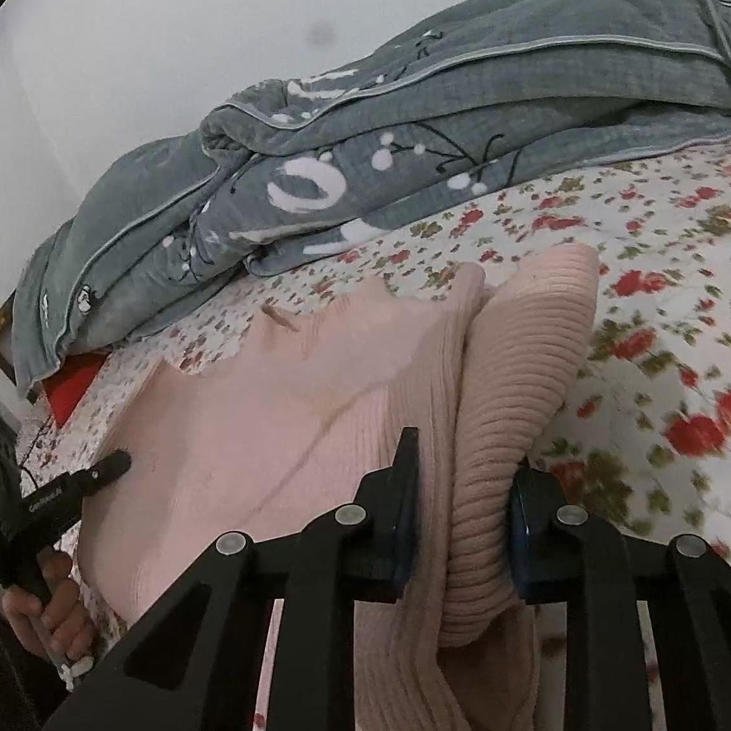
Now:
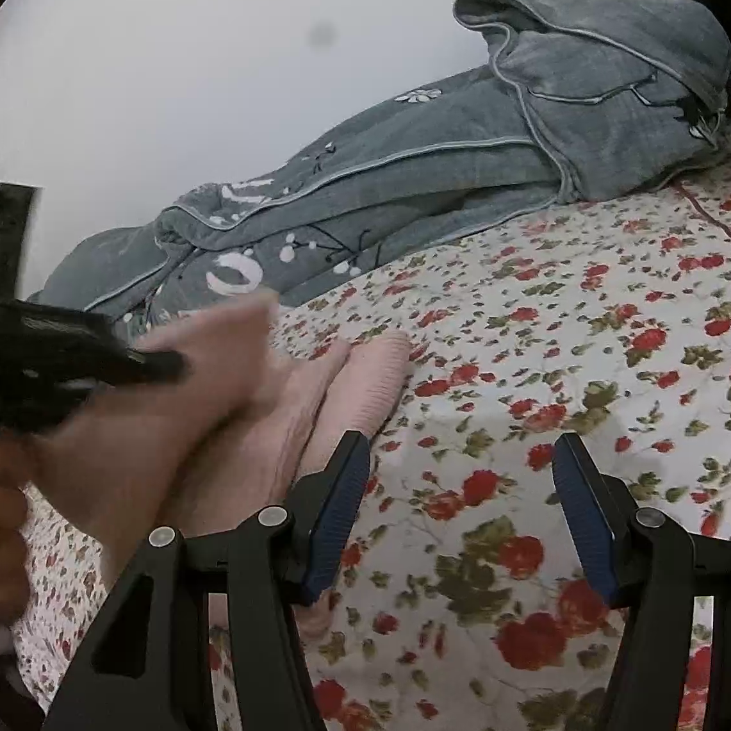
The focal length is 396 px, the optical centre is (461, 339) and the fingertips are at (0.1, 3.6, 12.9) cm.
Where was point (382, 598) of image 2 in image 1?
out of view
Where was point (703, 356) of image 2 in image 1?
out of view
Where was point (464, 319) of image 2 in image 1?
[696, 296]
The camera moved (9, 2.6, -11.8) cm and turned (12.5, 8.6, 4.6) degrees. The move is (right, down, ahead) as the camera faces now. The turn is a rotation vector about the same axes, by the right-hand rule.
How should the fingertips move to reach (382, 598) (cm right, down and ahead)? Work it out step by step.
Same point in image 1: out of view, so can't triangulate
Depth ~ 13.4 cm
Right of the camera ~ -3.2 cm
Down from the camera ~ 10.6 cm
Offset = (right, down, depth) - fingertips = (-3.2, 10.6, 13.4) - (0.1, 3.6, 12.9) = (-3.3, 7.0, 0.5) cm
Between the fingers? no
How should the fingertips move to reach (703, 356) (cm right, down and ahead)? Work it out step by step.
Same point in image 1: out of view, so can't triangulate
Depth ~ 18.0 cm
Right of the camera ~ 12.7 cm
Down from the camera ~ 0.9 cm
Offset = (right, down, depth) - fingertips = (12.7, 0.9, 18.0) - (0.1, 3.6, 12.9) = (12.6, -2.7, 5.1) cm
Between the fingers? no
